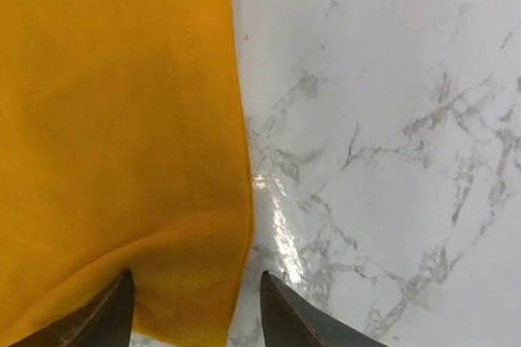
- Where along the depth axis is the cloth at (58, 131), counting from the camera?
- It's roughly 14.3 cm from the lens.
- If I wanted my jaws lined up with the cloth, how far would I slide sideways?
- It's 4.8 cm to the left.
